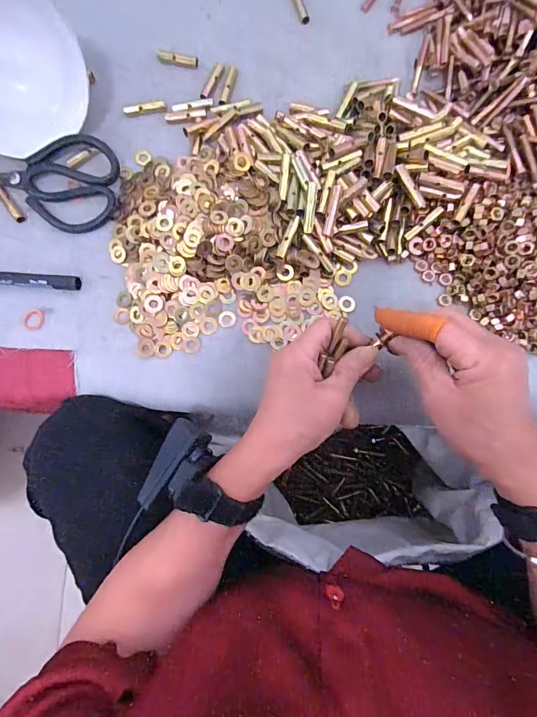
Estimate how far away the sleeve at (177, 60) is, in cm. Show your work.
Endpoints: (156, 55), (198, 64)
Physical size ≈ 4.7 cm
Apparent size = √((198 - 156)² + (64 - 55)²) = 43 px
Focal length ≈ 380 px
Depth = focal length · physical size / apparent size = 380 · 4.7 / 43 = 41.5 cm
